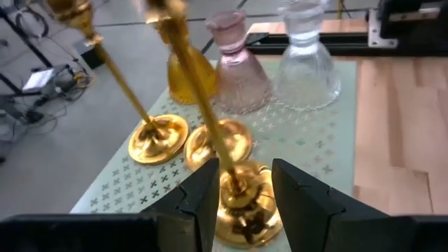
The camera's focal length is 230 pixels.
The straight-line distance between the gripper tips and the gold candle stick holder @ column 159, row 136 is 140 mm.
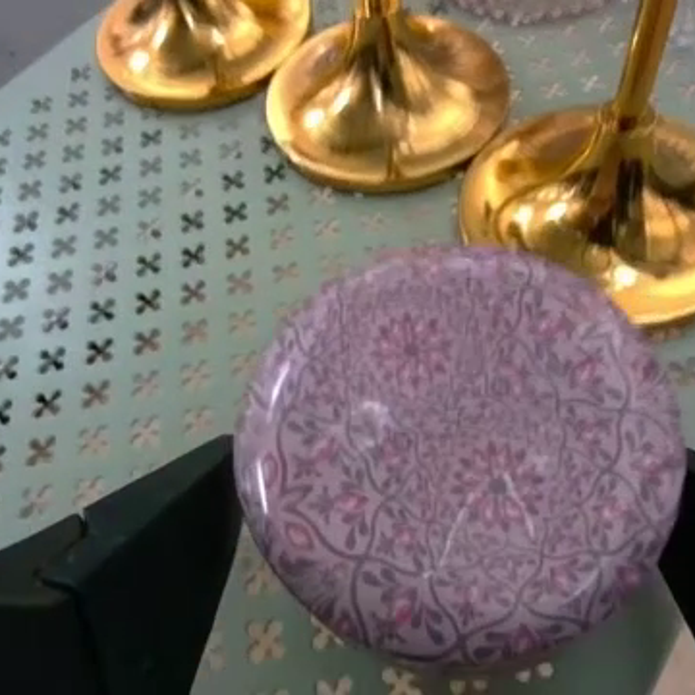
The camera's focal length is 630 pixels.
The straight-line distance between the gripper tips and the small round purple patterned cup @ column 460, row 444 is 34 mm.
